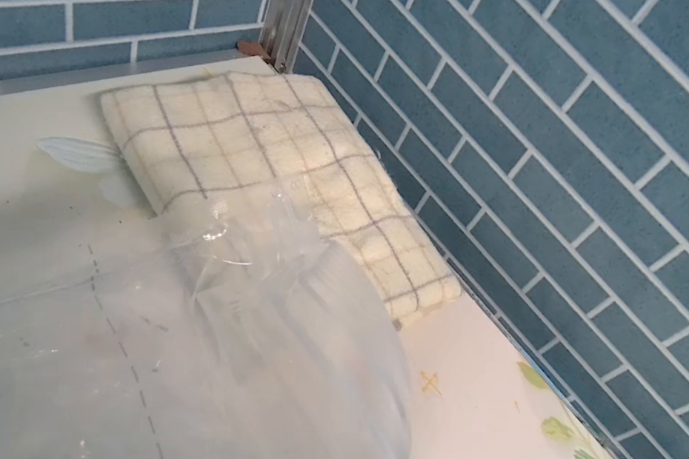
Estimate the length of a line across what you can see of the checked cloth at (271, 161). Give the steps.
Actual size ≈ 27.5 cm
Opposite edges: (120, 92), (422, 231)
Size in the image = √((422 - 120)² + (231 - 92)²) = 332 px
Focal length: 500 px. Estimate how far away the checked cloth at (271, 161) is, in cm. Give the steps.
Depth = focal length · actual size / size in the image = 500 · 27.5 / 332 = 41.4 cm
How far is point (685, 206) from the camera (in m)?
0.42
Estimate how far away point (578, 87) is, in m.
0.43
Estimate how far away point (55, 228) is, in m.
0.36
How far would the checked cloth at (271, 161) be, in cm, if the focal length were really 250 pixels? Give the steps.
Depth = focal length · actual size / size in the image = 250 · 27.5 / 332 = 20.7 cm
